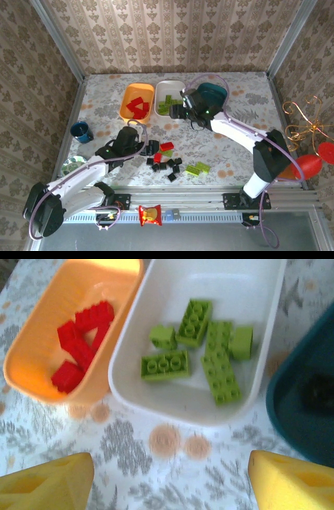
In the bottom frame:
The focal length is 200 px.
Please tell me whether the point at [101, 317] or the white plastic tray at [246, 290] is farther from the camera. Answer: point at [101, 317]
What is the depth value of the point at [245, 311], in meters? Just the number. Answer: 0.275
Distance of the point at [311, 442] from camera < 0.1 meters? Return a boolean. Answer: false
